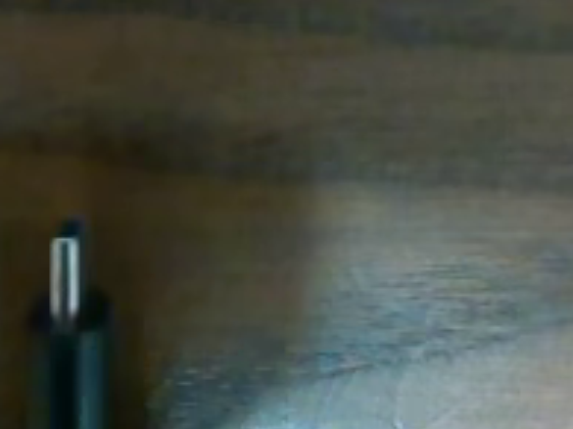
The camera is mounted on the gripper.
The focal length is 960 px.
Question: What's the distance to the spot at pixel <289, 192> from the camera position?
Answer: approx. 8.3 cm

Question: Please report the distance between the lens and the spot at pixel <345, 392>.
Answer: approx. 9.2 cm

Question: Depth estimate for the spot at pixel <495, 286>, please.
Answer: approx. 8.9 cm

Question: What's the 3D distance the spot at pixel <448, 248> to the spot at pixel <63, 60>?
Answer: approx. 3.6 cm

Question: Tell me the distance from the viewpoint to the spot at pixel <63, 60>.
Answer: approx. 7.5 cm

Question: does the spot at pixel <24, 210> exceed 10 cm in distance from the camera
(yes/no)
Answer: no

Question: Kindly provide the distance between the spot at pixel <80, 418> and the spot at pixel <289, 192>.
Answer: approx. 2.7 cm

